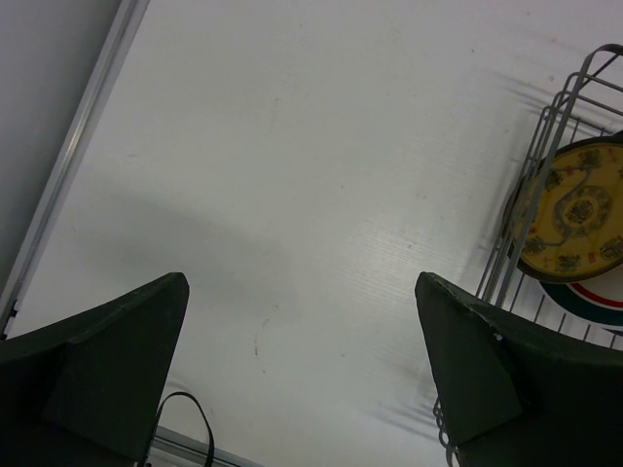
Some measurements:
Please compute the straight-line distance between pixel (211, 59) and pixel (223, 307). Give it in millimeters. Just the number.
281

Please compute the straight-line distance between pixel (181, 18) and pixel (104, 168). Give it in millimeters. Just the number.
192

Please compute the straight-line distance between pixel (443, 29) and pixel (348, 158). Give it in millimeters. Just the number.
188

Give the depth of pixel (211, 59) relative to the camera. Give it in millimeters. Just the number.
430

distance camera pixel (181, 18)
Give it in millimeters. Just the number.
431

